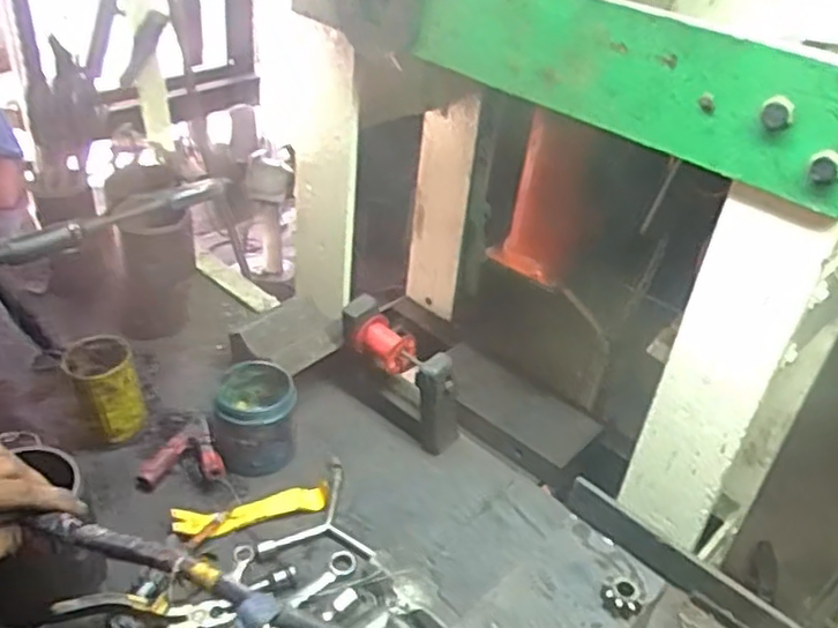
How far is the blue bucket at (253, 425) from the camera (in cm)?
88.0
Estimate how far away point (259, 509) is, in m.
0.81
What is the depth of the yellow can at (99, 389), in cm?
88.0
